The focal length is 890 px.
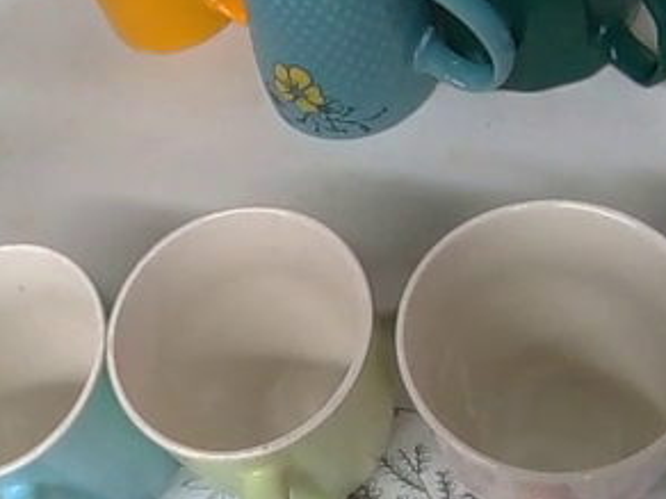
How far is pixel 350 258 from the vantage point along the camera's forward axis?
26.4cm

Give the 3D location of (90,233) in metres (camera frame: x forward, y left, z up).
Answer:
(0.418, 0.117, 0.008)

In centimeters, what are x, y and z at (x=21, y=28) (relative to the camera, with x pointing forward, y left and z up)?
(50.0, 17.9, 12.8)

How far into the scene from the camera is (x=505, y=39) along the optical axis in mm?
363

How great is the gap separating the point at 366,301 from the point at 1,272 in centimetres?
13.2

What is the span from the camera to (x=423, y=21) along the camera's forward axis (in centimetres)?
38.3

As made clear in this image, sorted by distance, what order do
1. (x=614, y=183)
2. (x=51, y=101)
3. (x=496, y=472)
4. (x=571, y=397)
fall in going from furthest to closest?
(x=51, y=101) > (x=614, y=183) > (x=571, y=397) > (x=496, y=472)

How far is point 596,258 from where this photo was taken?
26.9cm

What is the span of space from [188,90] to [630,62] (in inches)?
8.10

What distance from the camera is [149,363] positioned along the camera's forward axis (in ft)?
0.927

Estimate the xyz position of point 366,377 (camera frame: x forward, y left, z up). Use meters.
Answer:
(0.254, -0.009, -0.036)

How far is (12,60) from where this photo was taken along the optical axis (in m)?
0.489

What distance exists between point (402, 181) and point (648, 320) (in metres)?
0.148

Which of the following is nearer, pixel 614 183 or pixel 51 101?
pixel 614 183

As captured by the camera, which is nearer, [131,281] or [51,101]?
[131,281]

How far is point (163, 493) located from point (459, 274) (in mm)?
153

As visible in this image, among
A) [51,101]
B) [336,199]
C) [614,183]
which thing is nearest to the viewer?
[614,183]

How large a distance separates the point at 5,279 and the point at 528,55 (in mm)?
229

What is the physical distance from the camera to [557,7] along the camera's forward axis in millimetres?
365

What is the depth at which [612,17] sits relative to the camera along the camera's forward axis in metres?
0.379

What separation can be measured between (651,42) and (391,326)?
0.540 feet

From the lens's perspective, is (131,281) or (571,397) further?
(571,397)

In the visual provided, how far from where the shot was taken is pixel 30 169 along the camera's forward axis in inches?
17.56
